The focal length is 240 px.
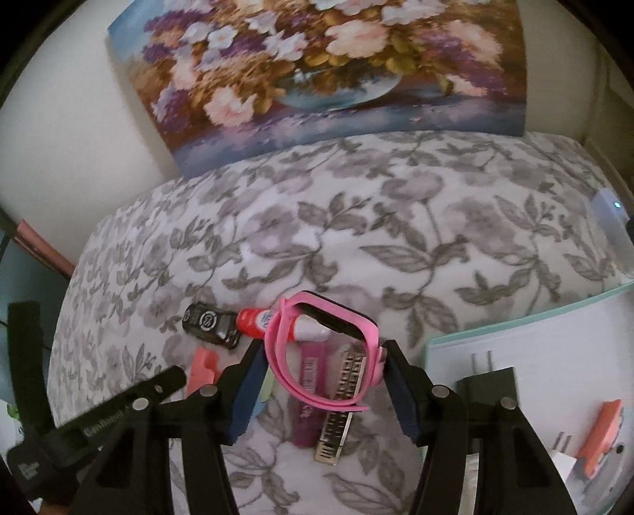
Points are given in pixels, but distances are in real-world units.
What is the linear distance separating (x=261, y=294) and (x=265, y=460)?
145 mm

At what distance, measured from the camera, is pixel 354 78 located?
229mm

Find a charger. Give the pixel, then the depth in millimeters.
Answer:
[491,386], 110 millimeters

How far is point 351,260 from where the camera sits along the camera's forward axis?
0.678 feet

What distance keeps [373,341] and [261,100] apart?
0.336m

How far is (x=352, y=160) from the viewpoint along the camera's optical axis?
0.890ft

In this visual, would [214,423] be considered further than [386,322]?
No

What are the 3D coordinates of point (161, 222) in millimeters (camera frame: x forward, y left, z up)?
(341, 271, 97)

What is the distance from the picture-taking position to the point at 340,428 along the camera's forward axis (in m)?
0.134

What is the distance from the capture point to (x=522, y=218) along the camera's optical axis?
177 millimetres

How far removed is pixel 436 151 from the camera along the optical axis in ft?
0.807

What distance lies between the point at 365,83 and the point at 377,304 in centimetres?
27.4

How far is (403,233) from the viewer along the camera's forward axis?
0.678ft

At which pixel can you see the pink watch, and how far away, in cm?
[329,349], 17.9 cm

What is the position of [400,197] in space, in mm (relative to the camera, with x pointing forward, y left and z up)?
(226, -79, 81)

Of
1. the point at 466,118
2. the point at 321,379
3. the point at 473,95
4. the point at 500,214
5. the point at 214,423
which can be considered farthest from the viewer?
the point at 466,118

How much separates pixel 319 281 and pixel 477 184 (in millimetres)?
199

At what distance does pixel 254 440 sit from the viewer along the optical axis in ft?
0.517

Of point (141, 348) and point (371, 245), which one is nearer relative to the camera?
point (371, 245)
